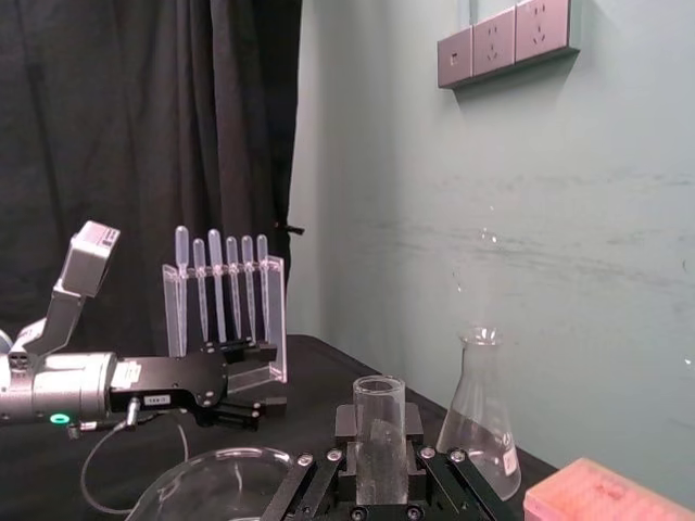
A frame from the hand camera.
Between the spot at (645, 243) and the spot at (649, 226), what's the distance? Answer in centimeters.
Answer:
2.5 cm
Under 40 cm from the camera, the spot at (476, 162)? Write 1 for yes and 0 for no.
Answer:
0
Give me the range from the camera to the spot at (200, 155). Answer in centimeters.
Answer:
105.3 cm
